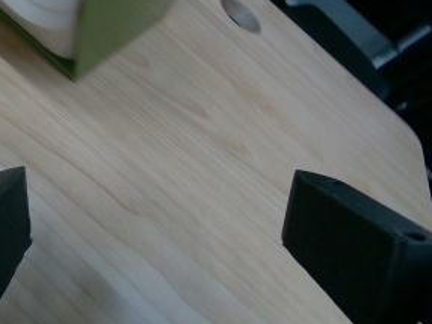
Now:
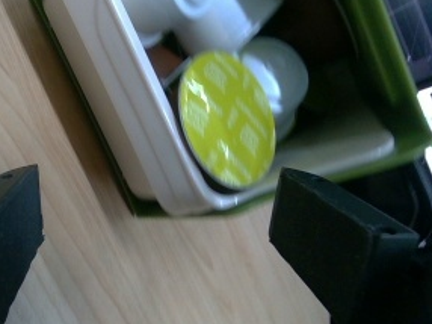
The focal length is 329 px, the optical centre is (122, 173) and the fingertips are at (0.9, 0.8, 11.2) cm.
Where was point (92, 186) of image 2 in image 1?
[15, 67]
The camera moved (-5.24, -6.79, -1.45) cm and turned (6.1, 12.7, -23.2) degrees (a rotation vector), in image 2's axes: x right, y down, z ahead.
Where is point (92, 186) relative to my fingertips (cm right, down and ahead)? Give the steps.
In image 1: (15, 67)
Lens distortion: small
Corrected for the turn = (15, 67) rotated by (-6.1, -12.7, 23.2) degrees = (-17, 47)
Shift in y = 47 - 186 = -139 px
Pixels from centre = 47 - 173 = -126 px
Depth = (focal length × move down - pixels from centre × move ahead) / shift = (329 × (-6.79) - (-126) × (-1.45)) / (-139) = (-2233.91 - 182.7) / (-139) = -2416.61 / (-139) = 17.4 cm
Right of the camera = (x - centre x) × depth / focal length = (92 - 122) × 17.4 / 329 = -1.6 cm
Down from the camera = (y - centre y) × depth / focal length = (186 - 173) × 17.4 / 329 = 0.7 cm
Offset = (right, down, depth) - fingertips = (-1.6, 0.7, 17.4) - (0.9, 0.8, 11.2) = (-2.5, -0.1, 6.2) cm
Between the fingers? no
